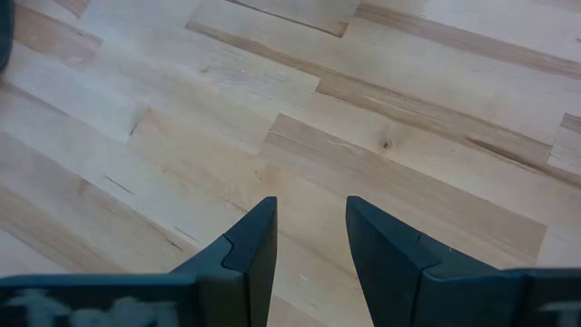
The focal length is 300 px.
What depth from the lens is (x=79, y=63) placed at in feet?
1.025

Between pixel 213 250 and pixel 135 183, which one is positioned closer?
pixel 213 250

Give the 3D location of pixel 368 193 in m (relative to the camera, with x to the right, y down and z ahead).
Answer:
(0.062, 0.023, 0.232)

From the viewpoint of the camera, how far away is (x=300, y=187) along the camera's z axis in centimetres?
24.2

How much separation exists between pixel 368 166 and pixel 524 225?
0.116 meters

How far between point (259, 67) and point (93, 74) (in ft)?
0.588

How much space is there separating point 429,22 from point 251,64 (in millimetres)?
163

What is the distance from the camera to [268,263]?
0.081 meters

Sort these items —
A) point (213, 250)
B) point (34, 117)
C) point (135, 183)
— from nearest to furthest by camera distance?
point (213, 250)
point (135, 183)
point (34, 117)

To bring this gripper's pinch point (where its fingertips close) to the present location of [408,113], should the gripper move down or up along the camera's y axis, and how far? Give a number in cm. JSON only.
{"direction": "up", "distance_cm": 6.0}

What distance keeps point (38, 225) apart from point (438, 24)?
40.7 centimetres

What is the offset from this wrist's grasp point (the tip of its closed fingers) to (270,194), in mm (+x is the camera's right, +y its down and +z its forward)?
(-26, 7, 136)

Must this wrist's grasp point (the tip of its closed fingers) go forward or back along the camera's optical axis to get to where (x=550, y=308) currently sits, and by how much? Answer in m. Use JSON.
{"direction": "back", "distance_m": 0.073}

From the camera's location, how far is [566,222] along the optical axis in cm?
20.5

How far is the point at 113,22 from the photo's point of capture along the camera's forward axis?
0.317 m

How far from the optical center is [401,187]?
0.751 ft

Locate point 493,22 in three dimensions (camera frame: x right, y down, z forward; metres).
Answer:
(0.172, -0.119, 0.247)

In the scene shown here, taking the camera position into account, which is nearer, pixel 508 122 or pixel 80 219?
pixel 508 122

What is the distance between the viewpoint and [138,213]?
0.260 meters

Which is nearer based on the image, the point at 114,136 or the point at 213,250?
the point at 213,250

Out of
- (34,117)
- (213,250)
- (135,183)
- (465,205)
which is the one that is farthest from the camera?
(34,117)

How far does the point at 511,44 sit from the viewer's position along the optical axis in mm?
240

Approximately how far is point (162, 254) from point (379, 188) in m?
0.186

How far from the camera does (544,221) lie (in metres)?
0.207

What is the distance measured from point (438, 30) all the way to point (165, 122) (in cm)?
25.7

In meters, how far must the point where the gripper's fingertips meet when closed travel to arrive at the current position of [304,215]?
0.129

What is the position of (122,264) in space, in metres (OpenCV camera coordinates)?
(-0.143, 0.087, 0.252)
